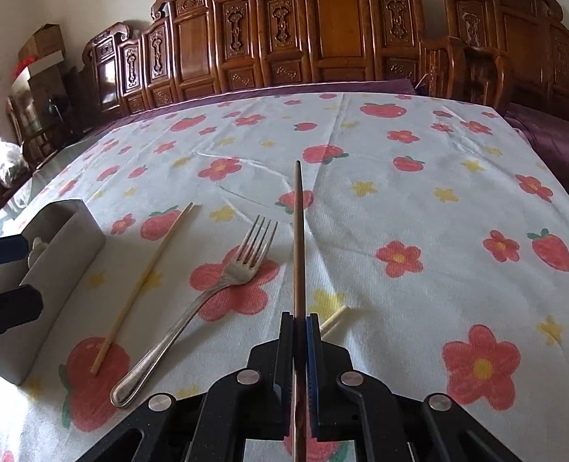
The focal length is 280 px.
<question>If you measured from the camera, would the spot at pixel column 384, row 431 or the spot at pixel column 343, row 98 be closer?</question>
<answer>The spot at pixel column 384, row 431.</answer>
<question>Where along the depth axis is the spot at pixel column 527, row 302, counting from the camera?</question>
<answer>13.9 centimetres.</answer>
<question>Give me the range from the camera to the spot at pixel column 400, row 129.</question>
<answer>36.0 centimetres.</answer>
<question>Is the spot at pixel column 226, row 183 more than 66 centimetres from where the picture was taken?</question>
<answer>No.</answer>
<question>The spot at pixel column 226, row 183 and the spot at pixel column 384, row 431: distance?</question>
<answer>29.0 centimetres.</answer>
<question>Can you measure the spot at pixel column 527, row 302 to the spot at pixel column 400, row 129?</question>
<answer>29.5 centimetres.</answer>
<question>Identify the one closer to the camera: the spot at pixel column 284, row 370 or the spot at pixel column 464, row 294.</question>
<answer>The spot at pixel column 284, row 370.</answer>
